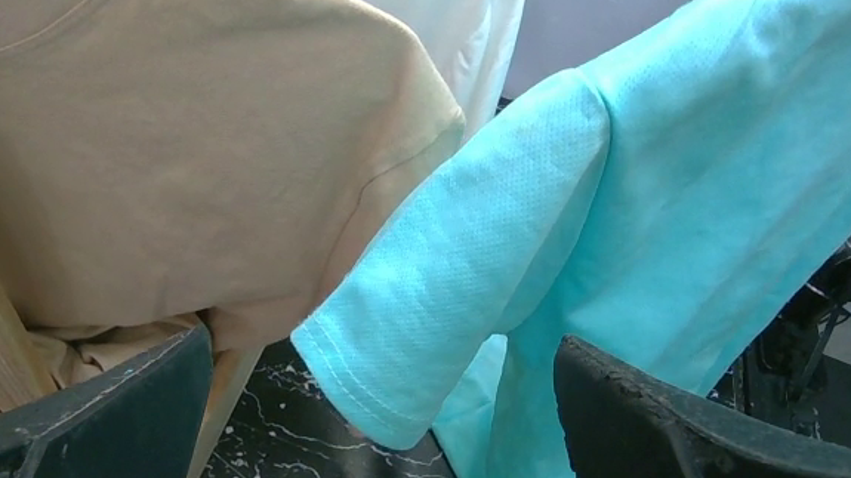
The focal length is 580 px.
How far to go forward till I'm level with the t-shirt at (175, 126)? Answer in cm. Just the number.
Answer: 12.6
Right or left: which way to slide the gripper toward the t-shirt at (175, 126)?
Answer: left
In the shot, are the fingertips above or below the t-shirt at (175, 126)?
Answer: below
